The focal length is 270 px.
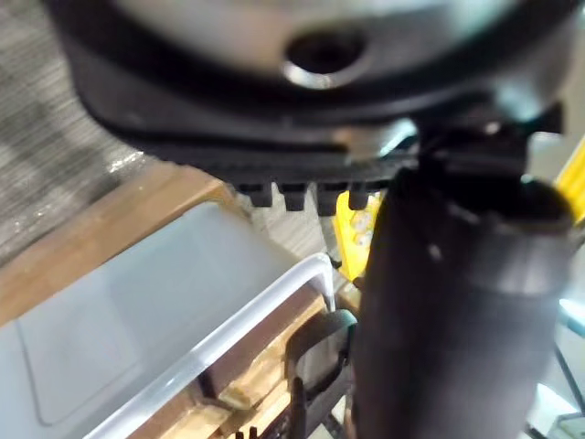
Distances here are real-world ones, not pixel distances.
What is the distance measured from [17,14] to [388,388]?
27.63 inches

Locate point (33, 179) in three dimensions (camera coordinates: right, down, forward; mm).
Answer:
(-553, -111, 551)

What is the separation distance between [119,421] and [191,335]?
0.12 metres

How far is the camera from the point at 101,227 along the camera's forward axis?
57.5cm

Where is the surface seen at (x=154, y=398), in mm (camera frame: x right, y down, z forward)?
(-185, 200, 335)

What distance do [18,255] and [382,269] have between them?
0.85m

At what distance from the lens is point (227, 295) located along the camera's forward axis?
397 millimetres

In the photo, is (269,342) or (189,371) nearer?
(189,371)

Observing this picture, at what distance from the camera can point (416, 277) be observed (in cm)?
5.5

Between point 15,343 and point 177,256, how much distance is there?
1.005 ft

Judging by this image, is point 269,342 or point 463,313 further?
point 269,342

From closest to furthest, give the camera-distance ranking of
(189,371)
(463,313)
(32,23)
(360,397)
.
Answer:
1. (463,313)
2. (360,397)
3. (189,371)
4. (32,23)

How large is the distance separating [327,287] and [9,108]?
63.9cm

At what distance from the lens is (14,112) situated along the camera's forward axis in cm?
47.5

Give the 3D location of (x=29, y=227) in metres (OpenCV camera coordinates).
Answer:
(-0.602, -0.016, 0.592)

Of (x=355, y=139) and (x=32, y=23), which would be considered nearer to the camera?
(x=355, y=139)

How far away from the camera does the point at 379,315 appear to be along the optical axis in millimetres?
64

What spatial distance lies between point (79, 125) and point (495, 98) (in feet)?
2.40

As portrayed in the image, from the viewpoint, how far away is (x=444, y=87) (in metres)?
0.04

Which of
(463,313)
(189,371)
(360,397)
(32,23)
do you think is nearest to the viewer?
(463,313)

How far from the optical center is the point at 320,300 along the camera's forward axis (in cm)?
45.7

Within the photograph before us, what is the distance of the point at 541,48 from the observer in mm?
41

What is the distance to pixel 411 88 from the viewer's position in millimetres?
45
